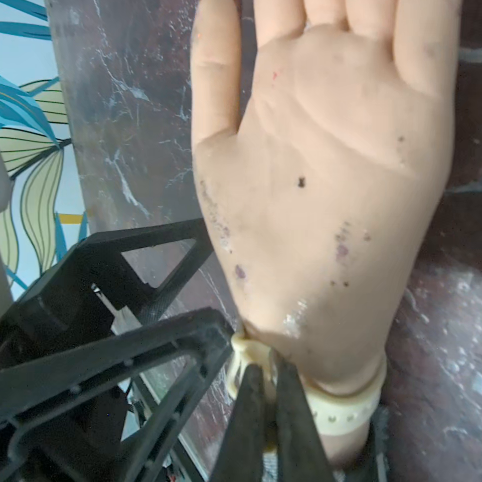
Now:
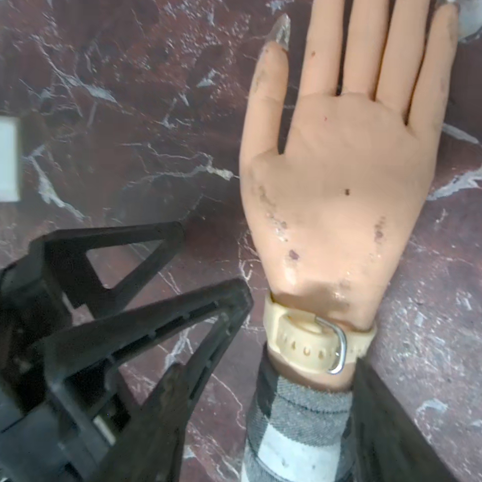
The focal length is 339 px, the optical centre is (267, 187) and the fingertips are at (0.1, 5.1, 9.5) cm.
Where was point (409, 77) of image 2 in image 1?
out of view
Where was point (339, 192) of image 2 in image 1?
[291, 183]
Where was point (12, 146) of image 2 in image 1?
out of view
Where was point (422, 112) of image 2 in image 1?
[407, 30]
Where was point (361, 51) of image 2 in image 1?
out of view
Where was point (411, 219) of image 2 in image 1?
[408, 225]
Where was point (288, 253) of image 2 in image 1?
[234, 269]
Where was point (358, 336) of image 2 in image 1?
[331, 402]
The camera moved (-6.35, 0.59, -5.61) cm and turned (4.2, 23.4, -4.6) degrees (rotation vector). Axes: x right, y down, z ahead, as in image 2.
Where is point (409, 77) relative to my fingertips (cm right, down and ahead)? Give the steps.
In image 1: out of view, so can't triangulate
Depth ≈ 14.6 cm
Right of the camera ≈ 6.1 cm
Down from the camera ≈ -4.4 cm
Offset = (right, down, depth) − fingertips = (6.1, -4.4, 14.6) − (0.1, 5.1, 9.5) = (6.0, -9.5, 5.1) cm
Between the fingers? no
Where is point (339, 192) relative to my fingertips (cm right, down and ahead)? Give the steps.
In image 1: (291, 183)
Lens distortion: small
With the camera's turn undone = (291, 183) rotated by (-4.2, -23.4, 4.6) degrees = (147, 205)
Parallax in x = 147 − 339 = -192 px
Pixels from centre = 147 − 267 = -120 px
Depth = (focal length × move right − pixels from centre × move ahead) ÷ parallax = (339 × (-6.35) − (-120) × (-5.61)) ÷ (-192) = (-2152.65 − 673.2) ÷ (-192) = -2825.85 ÷ (-192) = 14.7 cm
Right of the camera = (x − centre x) × depth ÷ focal length = (339 − 267) × 14.7 ÷ 339 = 3.1 cm
Down from the camera = (y − centre y) × depth ÷ focal length = (192 − 187) × 14.7 ÷ 339 = 0.2 cm
Offset = (right, down, depth) − fingertips = (3.1, 0.2, 14.7) − (0.1, 5.1, 9.5) = (3.0, -4.9, 5.2) cm
Between the fingers? no
